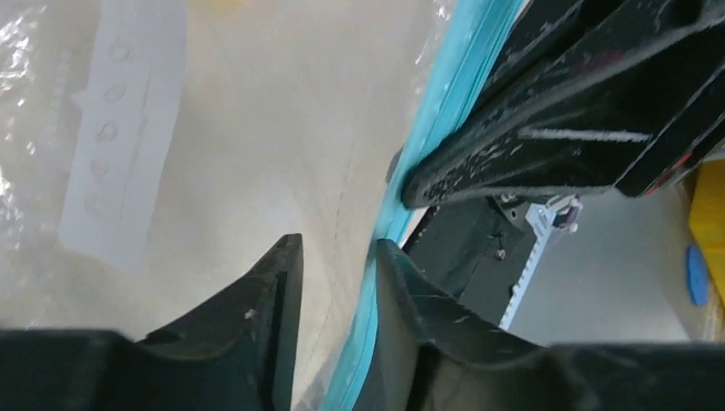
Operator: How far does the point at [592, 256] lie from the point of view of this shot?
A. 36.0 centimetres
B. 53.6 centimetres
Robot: B
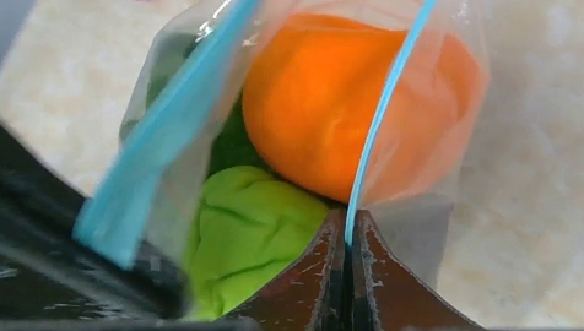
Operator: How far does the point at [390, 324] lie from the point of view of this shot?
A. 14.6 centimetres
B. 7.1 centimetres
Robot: B
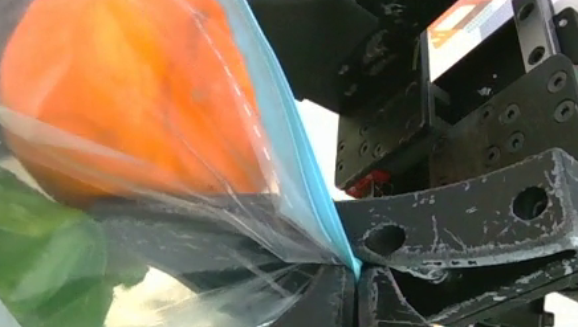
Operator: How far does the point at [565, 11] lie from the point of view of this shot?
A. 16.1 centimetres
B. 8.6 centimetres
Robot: A
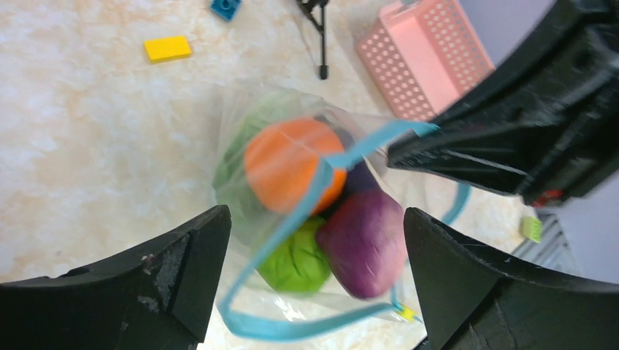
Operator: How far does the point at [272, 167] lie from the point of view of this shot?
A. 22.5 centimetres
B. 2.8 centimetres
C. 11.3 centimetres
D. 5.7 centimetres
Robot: A
